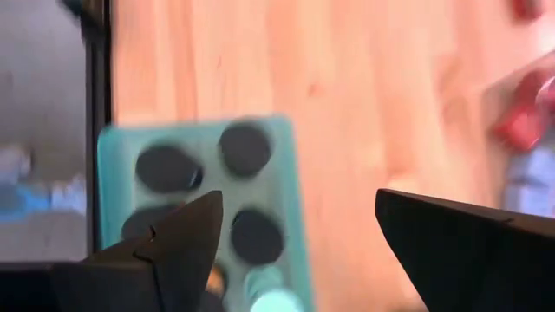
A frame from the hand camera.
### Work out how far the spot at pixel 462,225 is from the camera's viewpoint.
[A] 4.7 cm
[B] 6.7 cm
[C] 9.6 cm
B

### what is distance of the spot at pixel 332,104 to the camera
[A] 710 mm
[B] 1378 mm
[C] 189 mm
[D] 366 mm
D

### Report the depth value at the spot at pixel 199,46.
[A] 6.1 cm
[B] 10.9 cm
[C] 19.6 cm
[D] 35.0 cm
D

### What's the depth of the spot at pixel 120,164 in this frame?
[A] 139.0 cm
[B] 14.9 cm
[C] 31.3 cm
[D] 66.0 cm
C

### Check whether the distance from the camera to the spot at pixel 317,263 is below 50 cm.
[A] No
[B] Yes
B

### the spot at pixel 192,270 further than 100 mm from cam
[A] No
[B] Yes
A

